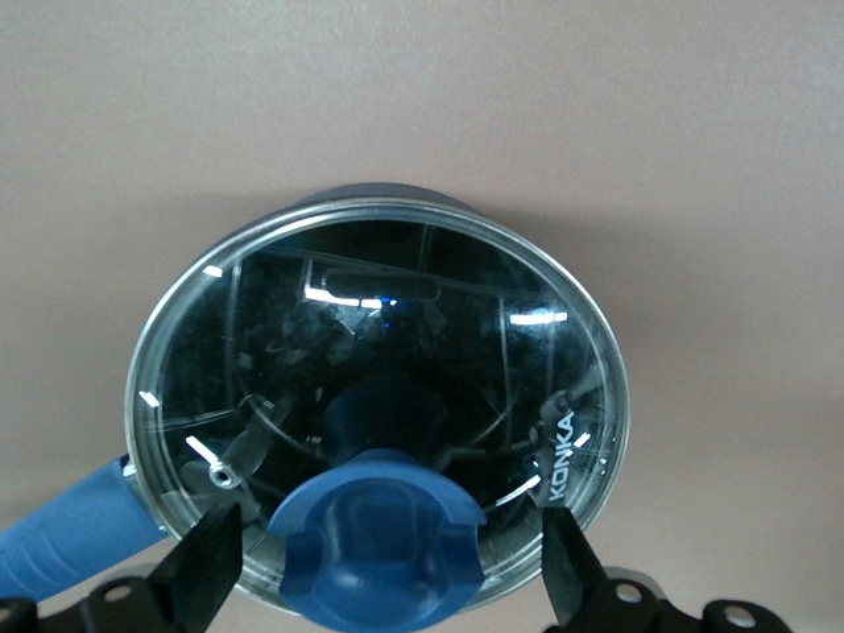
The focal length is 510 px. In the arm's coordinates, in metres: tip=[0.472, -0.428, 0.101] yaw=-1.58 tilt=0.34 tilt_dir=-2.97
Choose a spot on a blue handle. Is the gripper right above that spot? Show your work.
Blue handle: at (66, 529)
Going straight down, the gripper lands at: (394, 515)
Offset right in the picture ≈ -0.122 m
Offset up in the picture ≈ -0.020 m
Picture right, in the arm's axes = (cos(yaw), sin(yaw)) = (cos(-1.58), sin(-1.58)) = (-0.009, -1.000)
Picture up, in the arm's axes = (-sin(yaw), cos(yaw)) = (1.000, -0.009)
Move = offset right · picture right + offset up · picture up = -0.122 · (-0.009, -1.000) + (-0.020) · (1.000, -0.009) = (-0.019, 0.122) m
Goal = tip + move = (0.472, -0.428) + (-0.019, 0.122) = (0.453, -0.306) m
Distance to move = √((-0.019)² + 0.122²) = 0.123 m
Lined up (within 0.02 m)? 0.123 ≥ 0.02, so no
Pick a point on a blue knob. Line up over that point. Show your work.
Blue knob: at (376, 529)
Going straight down, the gripper lands at: (394, 515)
Offset right in the picture ≈ -0.004 m
Offset up in the picture ≈ 0.015 m (measured in the arm's xy plane; from this camera angle, the point appears below the landing spot)
Picture right, in the arm's axes = (cos(yaw), sin(yaw)) = (cos(-1.58), sin(-1.58)) = (-0.009, -1.000)
Picture up, in the arm's axes = (-sin(yaw), cos(yaw)) = (1.000, -0.009)
Move = offset right · picture right + offset up · picture up = -0.004 · (-0.009, -1.000) + 0.015 · (1.000, -0.009) = (0.015, 0.004) m
Goal = tip + move = (0.472, -0.428) + (0.015, 0.004) = (0.487, -0.424) m
Distance to move = √(0.015² + 0.004²) = 0.016 m
Lined up already (within 0.02 m)? 0.016 < 0.02, so yes
